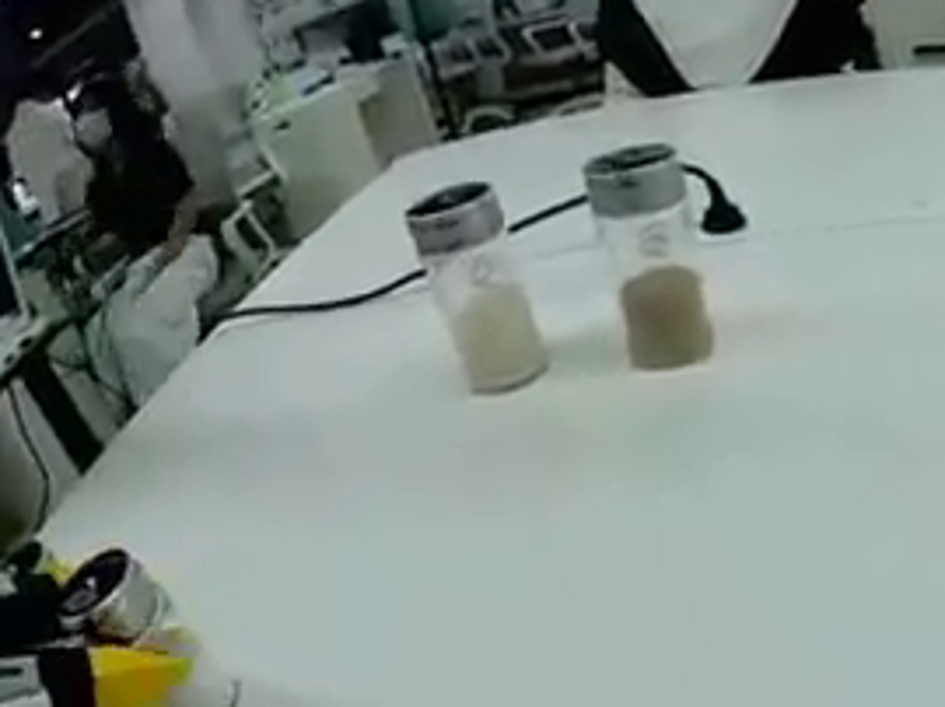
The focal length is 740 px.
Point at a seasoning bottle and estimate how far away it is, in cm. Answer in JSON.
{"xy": [456, 225], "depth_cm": 39.4}
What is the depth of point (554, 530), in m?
0.346
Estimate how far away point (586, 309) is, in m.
0.519
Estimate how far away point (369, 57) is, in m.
4.862
